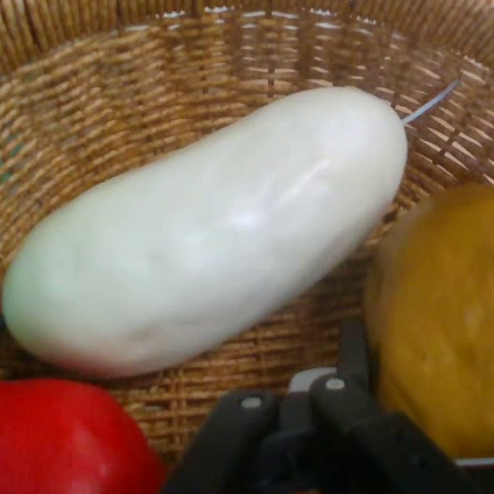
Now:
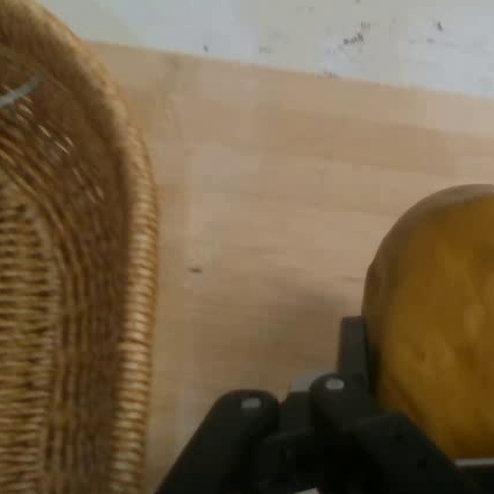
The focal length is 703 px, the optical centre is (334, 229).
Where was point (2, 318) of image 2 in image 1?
hidden
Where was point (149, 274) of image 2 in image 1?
out of view
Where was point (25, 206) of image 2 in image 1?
hidden
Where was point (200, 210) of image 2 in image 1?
out of view
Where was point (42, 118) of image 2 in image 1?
[451, 127]
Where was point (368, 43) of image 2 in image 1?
out of view
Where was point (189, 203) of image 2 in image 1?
out of view
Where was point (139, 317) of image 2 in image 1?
out of view
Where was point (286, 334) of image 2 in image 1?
out of view
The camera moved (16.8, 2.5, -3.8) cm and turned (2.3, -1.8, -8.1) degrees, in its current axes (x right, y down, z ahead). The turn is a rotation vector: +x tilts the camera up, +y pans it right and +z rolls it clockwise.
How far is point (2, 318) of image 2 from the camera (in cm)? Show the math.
In image 1: hidden, so can't triangulate
Depth ≈ 27.1 cm
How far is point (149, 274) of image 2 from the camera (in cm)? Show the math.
In image 1: out of view, so can't triangulate
Depth ≈ 21.7 cm
